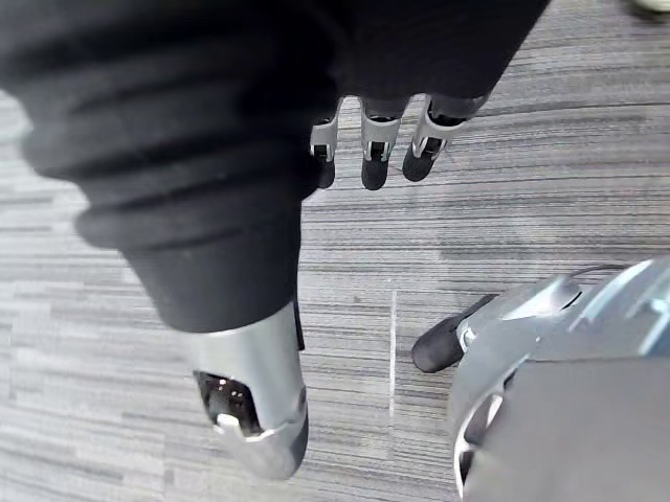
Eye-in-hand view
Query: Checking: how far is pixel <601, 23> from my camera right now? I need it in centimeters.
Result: 52.1 centimeters
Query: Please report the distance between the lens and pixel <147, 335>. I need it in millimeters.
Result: 719 millimeters
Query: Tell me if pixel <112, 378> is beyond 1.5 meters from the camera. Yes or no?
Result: No
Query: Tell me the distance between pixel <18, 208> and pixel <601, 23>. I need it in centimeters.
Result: 137.5 centimeters
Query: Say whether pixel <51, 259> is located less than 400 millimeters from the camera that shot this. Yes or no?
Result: No
